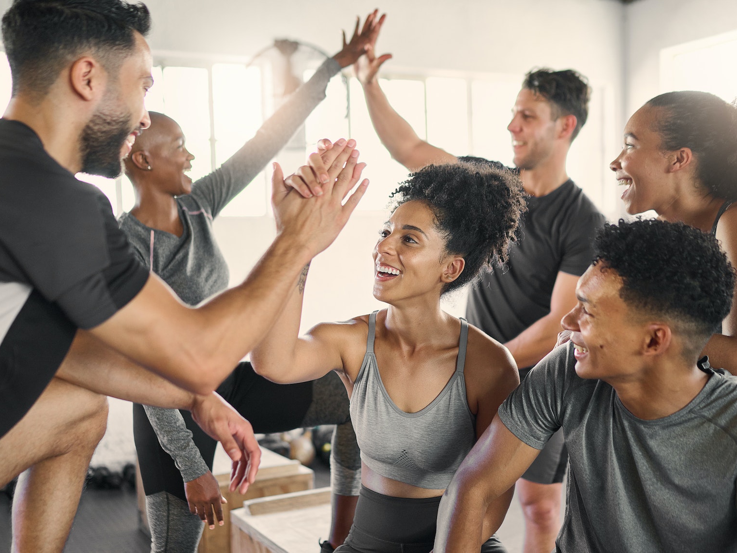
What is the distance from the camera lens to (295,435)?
4.62 metres

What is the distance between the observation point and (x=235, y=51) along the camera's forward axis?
5.06m

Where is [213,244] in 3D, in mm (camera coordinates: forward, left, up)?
(2432, 519, 108)

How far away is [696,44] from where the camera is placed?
6059 mm

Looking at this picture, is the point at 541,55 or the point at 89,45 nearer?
the point at 89,45

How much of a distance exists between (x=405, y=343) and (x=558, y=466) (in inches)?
42.8

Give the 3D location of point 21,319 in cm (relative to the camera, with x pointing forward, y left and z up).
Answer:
(124, 60, -7)

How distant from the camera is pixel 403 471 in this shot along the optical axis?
169 centimetres

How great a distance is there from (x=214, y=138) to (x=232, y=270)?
3.08 feet

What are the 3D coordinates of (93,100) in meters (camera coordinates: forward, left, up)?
(1.34, 0.51, 0.32)

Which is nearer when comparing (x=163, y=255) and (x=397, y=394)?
(x=397, y=394)

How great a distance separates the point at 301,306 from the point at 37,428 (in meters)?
0.58

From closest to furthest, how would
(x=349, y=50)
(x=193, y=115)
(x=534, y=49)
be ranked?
(x=349, y=50), (x=193, y=115), (x=534, y=49)

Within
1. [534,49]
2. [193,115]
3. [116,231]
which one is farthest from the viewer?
[534,49]

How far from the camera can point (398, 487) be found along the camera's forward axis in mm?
1696

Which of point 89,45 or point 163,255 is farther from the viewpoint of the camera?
point 163,255

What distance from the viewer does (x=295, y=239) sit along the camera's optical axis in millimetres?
1329

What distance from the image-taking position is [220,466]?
3341 mm

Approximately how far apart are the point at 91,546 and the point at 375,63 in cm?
240

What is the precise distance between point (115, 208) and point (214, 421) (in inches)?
139

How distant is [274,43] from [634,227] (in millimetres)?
3738

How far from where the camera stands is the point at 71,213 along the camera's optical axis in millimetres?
1138

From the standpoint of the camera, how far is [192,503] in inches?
76.9
